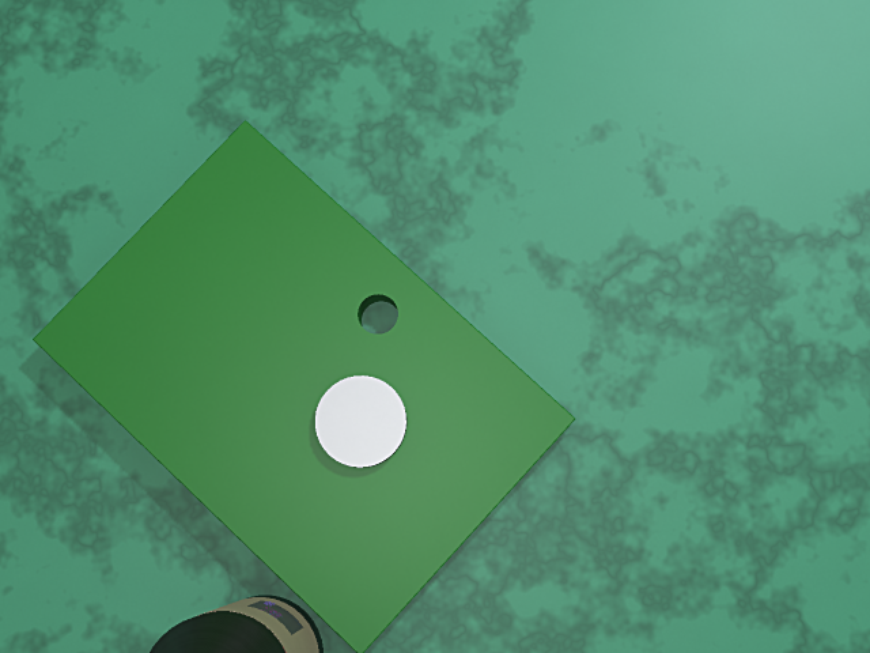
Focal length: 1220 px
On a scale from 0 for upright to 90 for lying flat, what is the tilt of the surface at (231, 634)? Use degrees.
22°
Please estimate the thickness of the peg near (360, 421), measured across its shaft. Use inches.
1.5 inches
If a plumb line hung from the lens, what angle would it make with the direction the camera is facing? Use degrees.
9°
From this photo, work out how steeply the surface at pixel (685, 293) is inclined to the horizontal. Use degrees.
0°
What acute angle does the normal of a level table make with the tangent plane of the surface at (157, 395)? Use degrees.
90°
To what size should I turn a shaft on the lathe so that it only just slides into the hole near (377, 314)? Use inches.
0.7 inches
